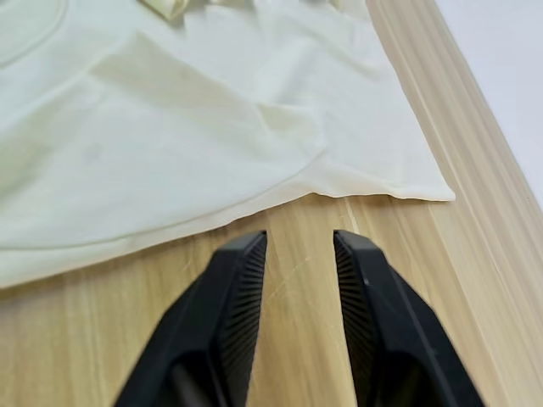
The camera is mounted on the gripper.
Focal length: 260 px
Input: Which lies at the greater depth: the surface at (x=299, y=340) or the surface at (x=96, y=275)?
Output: As for the surface at (x=299, y=340) and the surface at (x=96, y=275), the farther away is the surface at (x=299, y=340).
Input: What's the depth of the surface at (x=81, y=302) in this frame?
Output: The camera depth at the surface at (x=81, y=302) is 108 millimetres.
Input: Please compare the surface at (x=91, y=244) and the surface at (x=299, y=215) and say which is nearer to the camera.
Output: Between the surface at (x=91, y=244) and the surface at (x=299, y=215), the one that comes first in depth is the surface at (x=91, y=244).
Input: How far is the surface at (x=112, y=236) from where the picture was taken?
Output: The distance between the lens and the surface at (x=112, y=236) is 110 millimetres.
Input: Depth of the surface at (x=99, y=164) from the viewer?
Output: The surface at (x=99, y=164) lies at roughly 122 millimetres from the camera.
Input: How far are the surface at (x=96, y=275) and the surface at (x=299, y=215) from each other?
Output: The distance separating the surface at (x=96, y=275) and the surface at (x=299, y=215) is roughly 110 millimetres.
